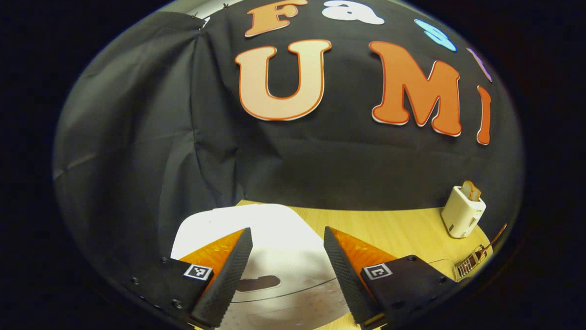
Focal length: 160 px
### How far off is the wooden worktop @ (395, 232) from whoever took this picture (meters)? Just the number.
0.443

### How far off is the point at (185, 99) from whoever took this picture (meters)? Just the number.
0.483

### How far off is the point at (349, 59) from whoever took this picture (meters)? Just the number.
0.302

